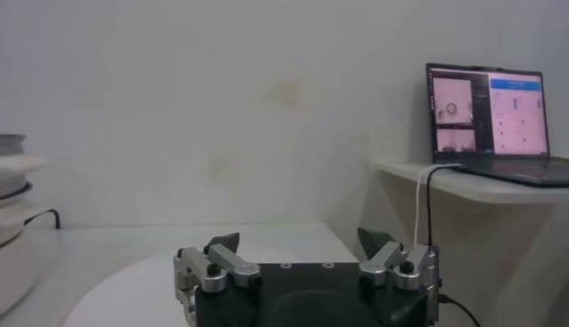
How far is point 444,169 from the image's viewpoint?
2.082 ft

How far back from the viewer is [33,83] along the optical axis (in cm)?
62.4

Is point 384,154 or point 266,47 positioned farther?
point 384,154

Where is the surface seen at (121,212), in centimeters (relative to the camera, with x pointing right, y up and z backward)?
(-38.6, -10.2, -67.8)

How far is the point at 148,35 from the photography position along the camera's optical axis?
64.9 centimetres

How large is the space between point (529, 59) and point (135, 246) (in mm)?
1124

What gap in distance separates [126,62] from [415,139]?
0.738 m

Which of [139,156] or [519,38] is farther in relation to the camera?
[519,38]

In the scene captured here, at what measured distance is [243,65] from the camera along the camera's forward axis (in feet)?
2.264

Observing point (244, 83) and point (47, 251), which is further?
point (244, 83)

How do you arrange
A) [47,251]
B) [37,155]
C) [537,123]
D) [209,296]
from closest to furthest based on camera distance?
[209,296]
[47,251]
[37,155]
[537,123]

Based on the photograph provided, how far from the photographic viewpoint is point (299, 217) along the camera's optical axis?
0.757m

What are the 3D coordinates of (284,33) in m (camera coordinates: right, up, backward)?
(-0.007, 0.324, -0.698)

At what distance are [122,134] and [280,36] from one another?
432mm

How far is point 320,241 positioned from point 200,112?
403 mm

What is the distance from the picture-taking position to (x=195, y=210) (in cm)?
70.9

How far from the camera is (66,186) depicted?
2.139 ft

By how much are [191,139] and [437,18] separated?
70.5 centimetres

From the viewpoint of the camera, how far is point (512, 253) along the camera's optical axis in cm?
84.6

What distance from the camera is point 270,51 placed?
69.7 cm

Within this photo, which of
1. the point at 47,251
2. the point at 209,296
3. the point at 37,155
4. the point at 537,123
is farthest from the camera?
the point at 537,123

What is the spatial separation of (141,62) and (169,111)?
12.1cm

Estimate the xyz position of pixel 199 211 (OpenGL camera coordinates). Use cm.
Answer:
(-21.2, -10.4, -71.1)
